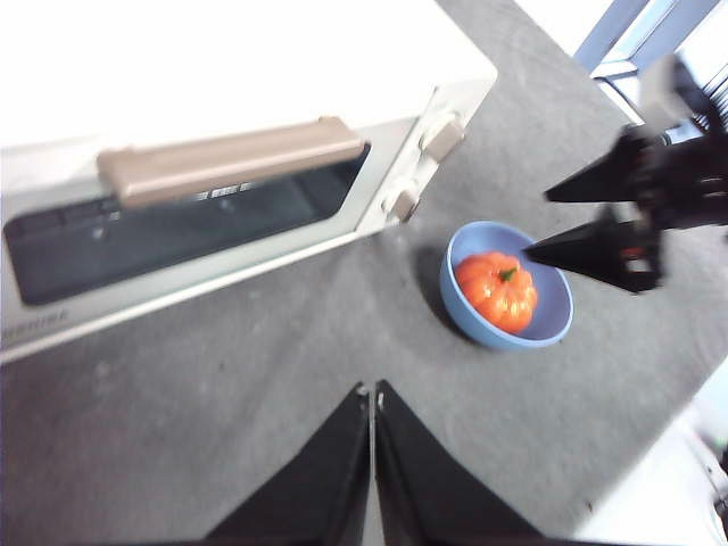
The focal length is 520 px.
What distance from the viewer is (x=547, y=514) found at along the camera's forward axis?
16.69 inches

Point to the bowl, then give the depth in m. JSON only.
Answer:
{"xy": [464, 305], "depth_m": 0.450}

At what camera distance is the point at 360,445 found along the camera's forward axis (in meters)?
0.091

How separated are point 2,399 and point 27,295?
9.1 centimetres

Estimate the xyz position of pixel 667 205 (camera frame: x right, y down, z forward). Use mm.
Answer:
(197, -46, 348)

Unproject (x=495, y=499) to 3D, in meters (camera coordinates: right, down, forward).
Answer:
(0.017, 0.032, 0.074)

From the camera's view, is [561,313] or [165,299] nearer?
[165,299]

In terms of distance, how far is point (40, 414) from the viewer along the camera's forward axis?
1.084 feet

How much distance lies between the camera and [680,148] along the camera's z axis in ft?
1.101

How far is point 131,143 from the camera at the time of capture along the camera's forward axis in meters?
0.235

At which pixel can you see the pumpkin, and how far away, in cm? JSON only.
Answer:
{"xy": [497, 291], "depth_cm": 46.9}

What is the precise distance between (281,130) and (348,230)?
0.198m

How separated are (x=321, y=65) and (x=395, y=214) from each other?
0.207m

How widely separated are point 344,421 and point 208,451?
0.967 ft

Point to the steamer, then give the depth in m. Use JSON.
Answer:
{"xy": [229, 171], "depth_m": 0.251}

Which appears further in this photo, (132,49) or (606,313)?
(606,313)

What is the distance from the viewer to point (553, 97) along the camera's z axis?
2.768 feet

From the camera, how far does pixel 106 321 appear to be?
350mm

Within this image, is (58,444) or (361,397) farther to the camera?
(58,444)

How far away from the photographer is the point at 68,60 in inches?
9.16
